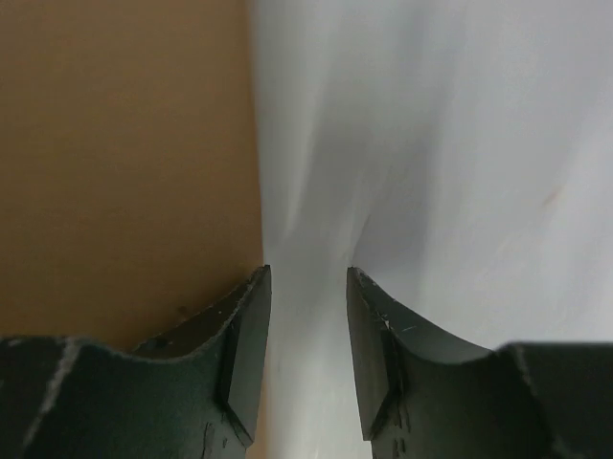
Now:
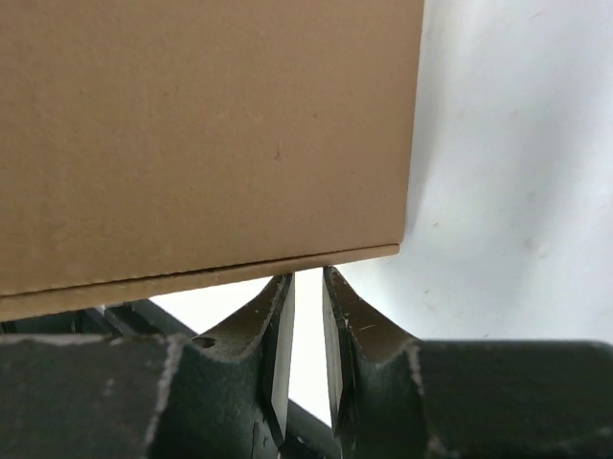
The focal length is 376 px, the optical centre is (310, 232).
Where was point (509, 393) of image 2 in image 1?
on the gripper
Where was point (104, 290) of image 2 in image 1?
moved
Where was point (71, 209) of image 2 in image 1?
out of view
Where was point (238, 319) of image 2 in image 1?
on the gripper
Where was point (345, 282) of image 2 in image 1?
on the gripper
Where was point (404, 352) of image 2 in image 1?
on the gripper
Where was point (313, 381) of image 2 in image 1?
out of view
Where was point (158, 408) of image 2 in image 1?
on the gripper
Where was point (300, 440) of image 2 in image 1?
out of view
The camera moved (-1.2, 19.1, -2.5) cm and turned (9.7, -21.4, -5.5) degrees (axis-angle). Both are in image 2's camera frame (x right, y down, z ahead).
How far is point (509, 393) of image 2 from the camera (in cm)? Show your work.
Match in image 1: it moves with the camera, so can't triangulate
Depth ≈ 3.1 cm
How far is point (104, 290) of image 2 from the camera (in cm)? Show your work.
Match in image 1: it moved, so can't triangulate
Depth ≈ 8.7 cm
